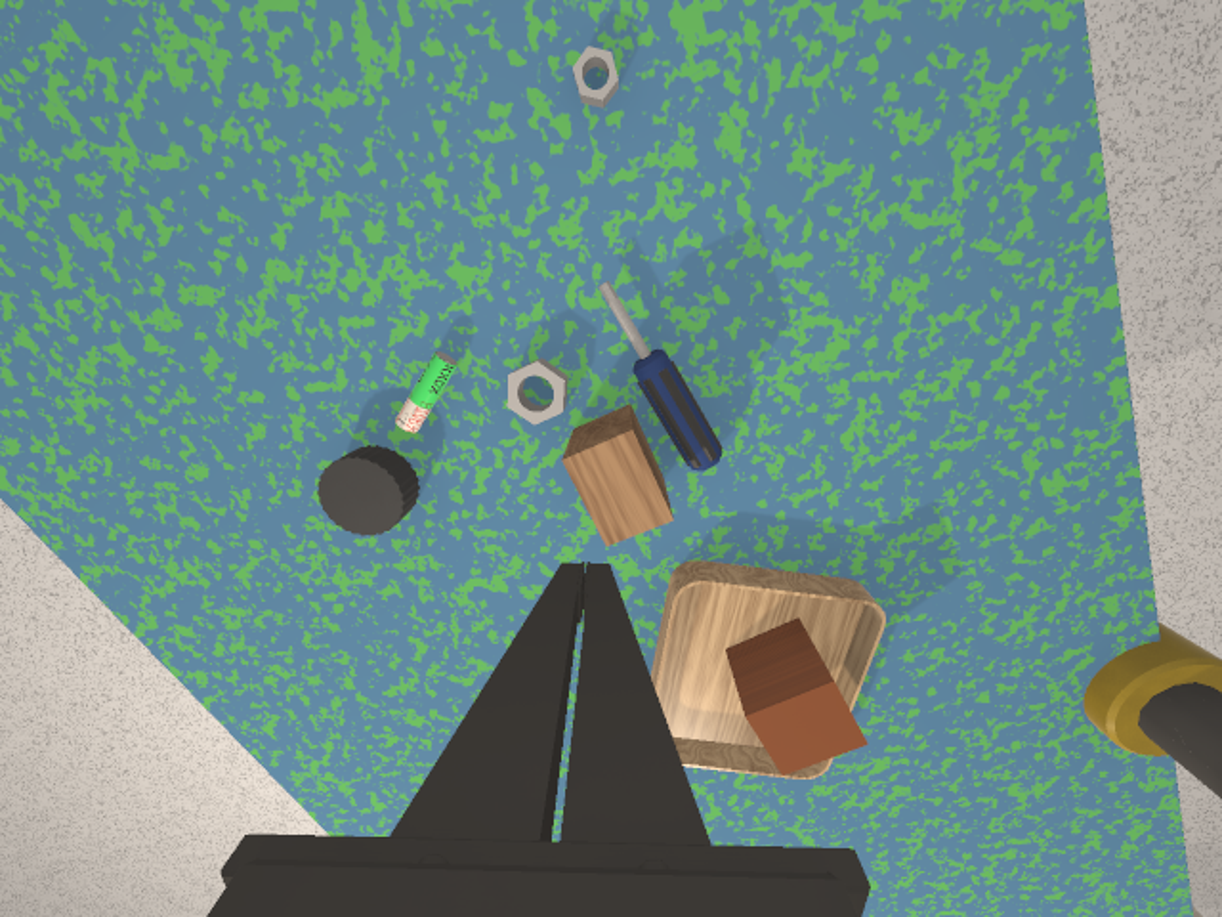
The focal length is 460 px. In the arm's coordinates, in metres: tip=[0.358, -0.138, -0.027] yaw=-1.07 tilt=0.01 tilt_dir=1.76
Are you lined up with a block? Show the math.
Block: pixel (617, 476)
Going straight down, the gripper lands at: (596, 496)
Gap right in the image ≈ 0.011 m
Gap up in the image ≈ 0.011 m
Image right, in the arm's axes = (cos(yaw), sin(yaw)) = (cos(-1.07), sin(-1.07)) = (0.480, -0.877)
Image up, in the arm's axes = (-sin(yaw), cos(yaw)) = (0.877, 0.480)
Move = gap right × image right + gap up × image up = 0.011 × (0.480, -0.877) + 0.011 × (0.877, 0.480) = (0.015, -0.004) m
Goal = tip + move = (0.358, -0.138) + (0.015, -0.004) = (0.373, -0.142) m
Length of the move = √(0.015² + (-0.004)²) = 0.016 m
Lined up (within 0.02 m)? 0.016 < 0.02, so yes
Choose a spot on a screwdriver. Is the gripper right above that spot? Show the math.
Screwdriver: pixel (669, 396)
Going straight down, the gripper lands at: (596, 496)
Gap right in the image ≈ 0.038 m
Gap up in the image ≈ 0.045 m
Image right, in the arm's axes = (cos(yaw), sin(yaw)) = (cos(-1.07), sin(-1.07)) = (0.480, -0.877)
Image up, in the arm's axes = (-sin(yaw), cos(yaw)) = (0.877, 0.480)
Move = gap right × image right + gap up × image up = 0.038 × (0.480, -0.877) + 0.045 × (0.877, 0.480) = (0.058, -0.012) m
Goal = tip + move = (0.358, -0.138) + (0.058, -0.012) = (0.416, -0.150) m
Length of the move = √(0.058² + (-0.012)²) = 0.059 m
Lined up (within 0.02 m)? 0.059 ≥ 0.02, so no
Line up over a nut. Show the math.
Nut: pixel (529, 407)
Going straight down, the gripper lands at: (596, 496)
Gap right in the image ≈ -0.042 m
Gap up in the image ≈ 0.036 m
Image right, in the arm's axes = (cos(yaw), sin(yaw)) = (cos(-1.07), sin(-1.07)) = (0.480, -0.877)
Image up, in the arm's axes = (-sin(yaw), cos(yaw)) = (0.877, 0.480)
Move = gap right × image right + gap up × image up = -0.042 × (0.480, -0.877) + 0.036 × (0.877, 0.480) = (0.011, 0.054) m
Goal = tip + move = (0.358, -0.138) + (0.011, 0.054) = (0.369, -0.084) m
Length of the move = √(0.011² + 0.054²) = 0.055 m
Lined up to begin with (within 0.02 m)? 0.055 ≥ 0.02, so no
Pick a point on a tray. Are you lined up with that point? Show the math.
Tray: pixel (734, 621)
Going straight down, the gripper lands at: (596, 496)
Gap right in the image ≈ 0.095 m
Gap up in the image ≈ -0.119 m
Image right, in the arm's axes = (cos(yaw), sin(yaw)) = (cos(-1.07), sin(-1.07)) = (0.480, -0.877)
Image up, in the arm's axes = (-sin(yaw), cos(yaw)) = (0.877, 0.480)
Move = gap right × image right + gap up × image up = 0.095 × (0.480, -0.877) + (-0.119) × (0.877, 0.480) = (-0.059, -0.140) m
Goal = tip + move = (0.358, -0.138) + (-0.059, -0.140) = (0.299, -0.278) m
Length of the move = √((-0.059)² + (-0.140)²) = 0.152 m
Lined up (within 0.02 m)? 0.152 ≥ 0.02, so no
